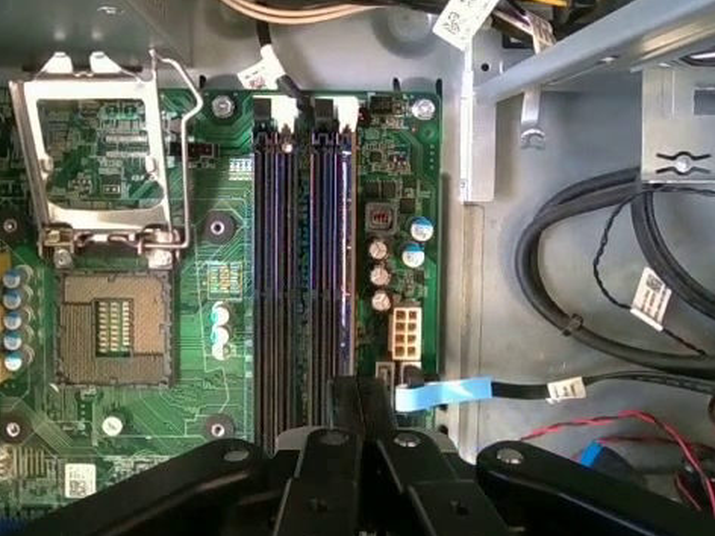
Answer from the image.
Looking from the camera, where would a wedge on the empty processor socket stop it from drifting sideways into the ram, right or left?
right
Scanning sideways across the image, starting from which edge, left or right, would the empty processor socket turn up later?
right
